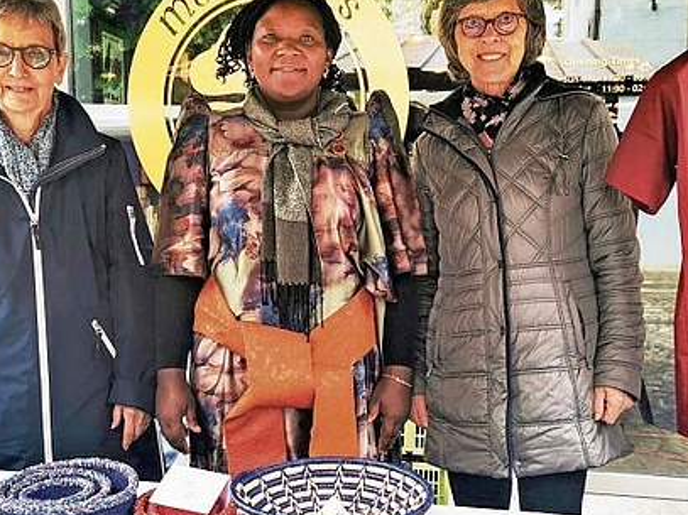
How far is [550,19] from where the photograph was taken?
3.24m

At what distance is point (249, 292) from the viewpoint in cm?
189

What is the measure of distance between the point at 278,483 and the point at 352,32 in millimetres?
2004

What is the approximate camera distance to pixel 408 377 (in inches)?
78.4

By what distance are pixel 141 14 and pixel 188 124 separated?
147 cm

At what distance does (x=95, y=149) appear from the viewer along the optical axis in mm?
2003

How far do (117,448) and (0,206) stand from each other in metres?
0.60

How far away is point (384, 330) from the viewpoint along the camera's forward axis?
1981 millimetres

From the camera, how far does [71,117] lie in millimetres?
2030

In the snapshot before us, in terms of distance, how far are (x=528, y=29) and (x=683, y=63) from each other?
0.35m

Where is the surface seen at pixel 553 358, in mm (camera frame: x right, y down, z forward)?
(466, 226, 1972)

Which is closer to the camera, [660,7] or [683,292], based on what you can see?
[683,292]

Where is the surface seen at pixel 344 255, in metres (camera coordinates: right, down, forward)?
(0.00, 0.00, 1.91)

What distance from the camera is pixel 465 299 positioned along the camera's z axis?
79.0 inches

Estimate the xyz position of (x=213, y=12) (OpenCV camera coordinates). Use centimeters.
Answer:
(-46, -86, 316)

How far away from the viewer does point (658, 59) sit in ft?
11.2

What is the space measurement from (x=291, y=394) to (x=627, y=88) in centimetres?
207

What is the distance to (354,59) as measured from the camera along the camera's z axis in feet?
10.3

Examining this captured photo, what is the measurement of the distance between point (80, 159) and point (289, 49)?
52 centimetres

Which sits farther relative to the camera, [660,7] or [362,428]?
[660,7]

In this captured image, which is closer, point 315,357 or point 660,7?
point 315,357
